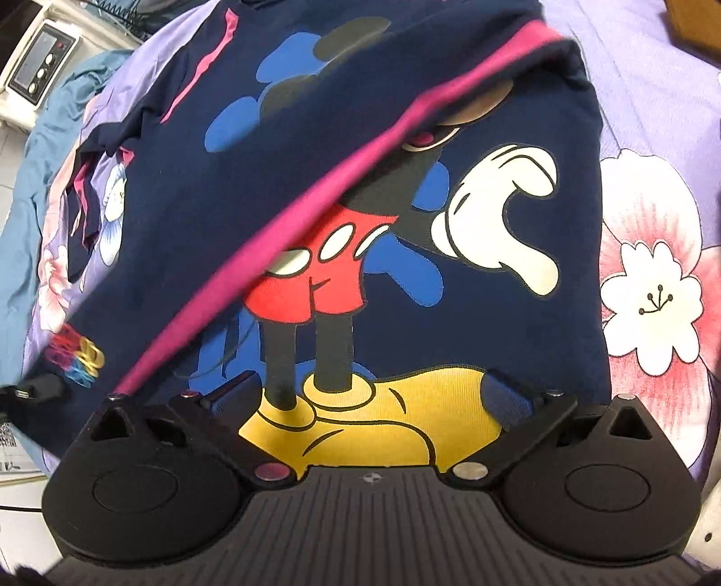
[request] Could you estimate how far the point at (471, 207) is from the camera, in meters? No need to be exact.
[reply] 0.16
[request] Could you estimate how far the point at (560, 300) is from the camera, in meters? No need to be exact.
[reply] 0.14
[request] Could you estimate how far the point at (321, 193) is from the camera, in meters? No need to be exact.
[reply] 0.18
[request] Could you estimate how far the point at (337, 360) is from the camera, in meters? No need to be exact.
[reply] 0.18
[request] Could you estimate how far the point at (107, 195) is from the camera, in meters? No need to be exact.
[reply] 0.33
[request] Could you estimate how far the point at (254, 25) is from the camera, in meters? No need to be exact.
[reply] 0.26
